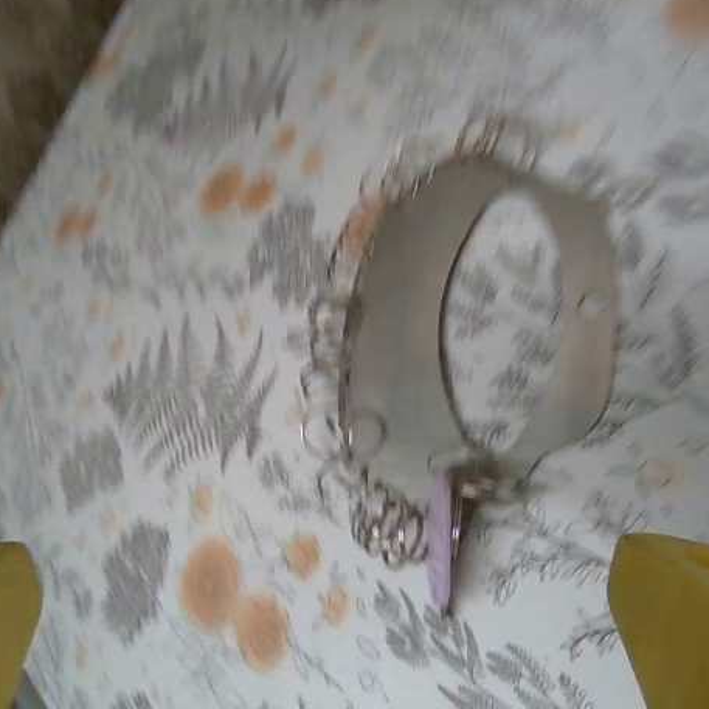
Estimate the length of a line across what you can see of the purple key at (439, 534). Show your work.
Physical span ≈ 4.9 cm
Endpoints: (439, 473), (439, 608)
Span in the image = 608 - 473 = 135 px
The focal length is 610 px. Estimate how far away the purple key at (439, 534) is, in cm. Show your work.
Distance from the camera = focal length * physical span / span in the image = 610 * 4.9 / 135 = 22.1 cm
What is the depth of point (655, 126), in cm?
23.7
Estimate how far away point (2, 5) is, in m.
0.660
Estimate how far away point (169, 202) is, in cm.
45.3
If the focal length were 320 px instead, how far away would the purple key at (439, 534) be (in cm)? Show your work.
Distance from the camera = focal length * physical span / span in the image = 320 * 4.9 / 135 = 11.6 cm
